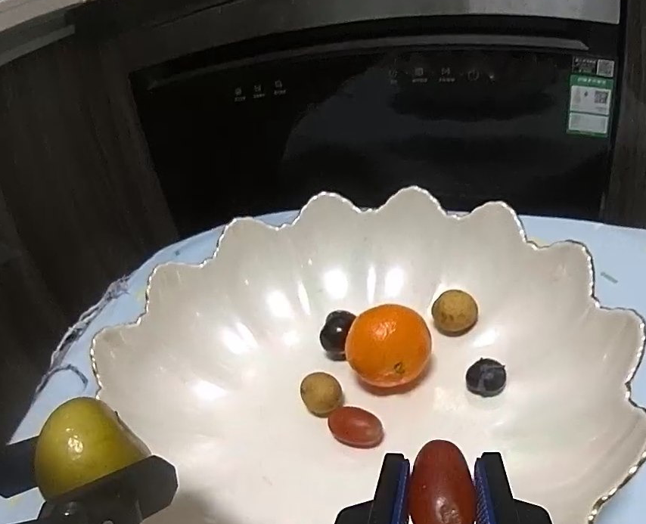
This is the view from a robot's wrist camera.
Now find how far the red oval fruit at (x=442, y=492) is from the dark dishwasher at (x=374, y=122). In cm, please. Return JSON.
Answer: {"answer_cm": 45.6}
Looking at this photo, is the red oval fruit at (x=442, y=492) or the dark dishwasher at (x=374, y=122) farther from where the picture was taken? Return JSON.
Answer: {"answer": "dark dishwasher"}
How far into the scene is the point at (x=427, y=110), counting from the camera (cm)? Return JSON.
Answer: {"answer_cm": 47.0}
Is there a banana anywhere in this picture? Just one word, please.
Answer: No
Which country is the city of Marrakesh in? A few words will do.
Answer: Morocco, in North Africa
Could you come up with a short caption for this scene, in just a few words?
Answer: Robot grippers gathering fruit around a scalloped bowl
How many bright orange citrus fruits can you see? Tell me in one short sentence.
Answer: There is one bright orange citrus fruit.
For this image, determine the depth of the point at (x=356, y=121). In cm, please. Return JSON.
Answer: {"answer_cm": 50.6}
